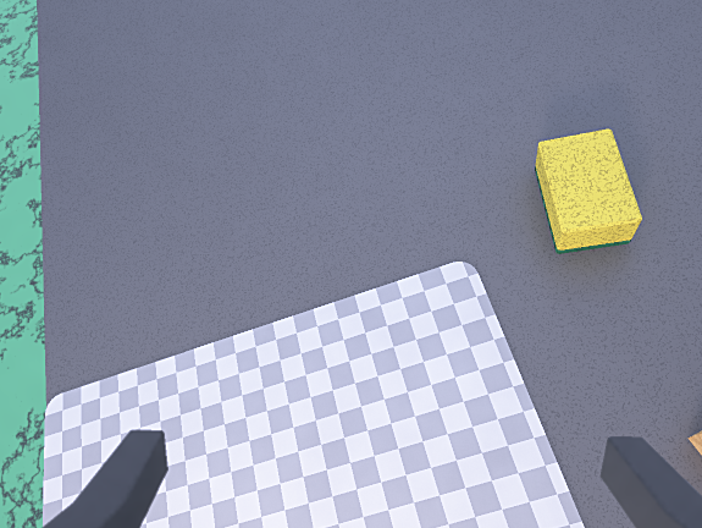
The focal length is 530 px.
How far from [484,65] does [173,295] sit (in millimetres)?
378

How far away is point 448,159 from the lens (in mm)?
492

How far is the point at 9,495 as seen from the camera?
123.7cm

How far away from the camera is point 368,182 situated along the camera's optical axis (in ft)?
1.65

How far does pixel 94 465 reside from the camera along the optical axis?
0.44m

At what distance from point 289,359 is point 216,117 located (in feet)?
0.98

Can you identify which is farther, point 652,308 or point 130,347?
point 130,347

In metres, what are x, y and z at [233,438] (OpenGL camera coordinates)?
(-0.095, -0.142, -0.424)

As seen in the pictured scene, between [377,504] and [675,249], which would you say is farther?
[675,249]

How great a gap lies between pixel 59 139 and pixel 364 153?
0.39m

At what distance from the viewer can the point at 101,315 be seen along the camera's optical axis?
0.51m

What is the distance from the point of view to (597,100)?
1.585 ft

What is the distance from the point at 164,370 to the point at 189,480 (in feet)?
0.33

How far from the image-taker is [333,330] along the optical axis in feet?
1.46

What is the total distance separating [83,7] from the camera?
73.5 cm

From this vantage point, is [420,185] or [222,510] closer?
[222,510]

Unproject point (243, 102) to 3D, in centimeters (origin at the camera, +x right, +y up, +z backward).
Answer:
(-12.0, 18.0, -58.5)

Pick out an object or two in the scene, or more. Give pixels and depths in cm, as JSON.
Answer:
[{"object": "sponge", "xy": [586, 192], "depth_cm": 40.6}]
